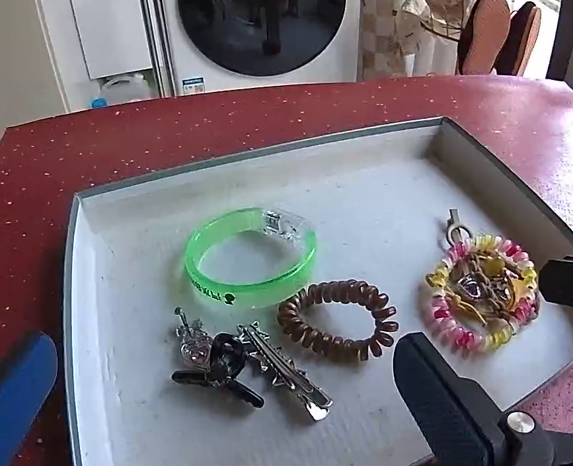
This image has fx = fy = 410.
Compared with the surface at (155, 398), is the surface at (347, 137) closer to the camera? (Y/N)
N

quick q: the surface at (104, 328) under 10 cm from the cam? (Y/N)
N

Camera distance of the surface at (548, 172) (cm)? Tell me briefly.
I'd estimate 32.4 cm.

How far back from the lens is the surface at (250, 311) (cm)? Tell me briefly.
I'd say 21.7 cm.

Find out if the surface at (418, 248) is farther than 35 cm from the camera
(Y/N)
N

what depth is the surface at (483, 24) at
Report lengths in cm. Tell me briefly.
Maybe 78.3 cm.

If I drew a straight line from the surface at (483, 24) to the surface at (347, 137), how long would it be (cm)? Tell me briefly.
Around 76.6 cm.

